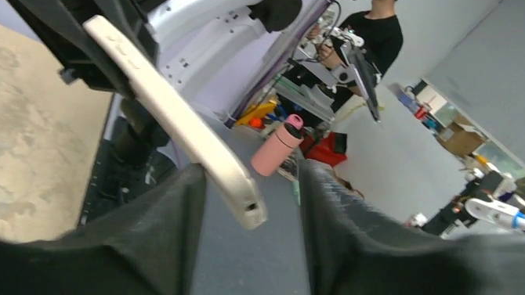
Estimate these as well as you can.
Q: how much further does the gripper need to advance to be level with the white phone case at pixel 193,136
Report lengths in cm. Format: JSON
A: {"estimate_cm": 1.1}
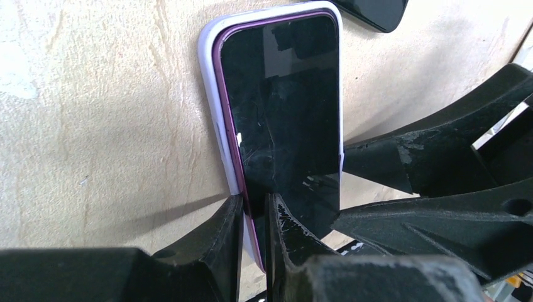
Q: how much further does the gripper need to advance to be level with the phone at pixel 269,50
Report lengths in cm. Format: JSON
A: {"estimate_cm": 3.4}
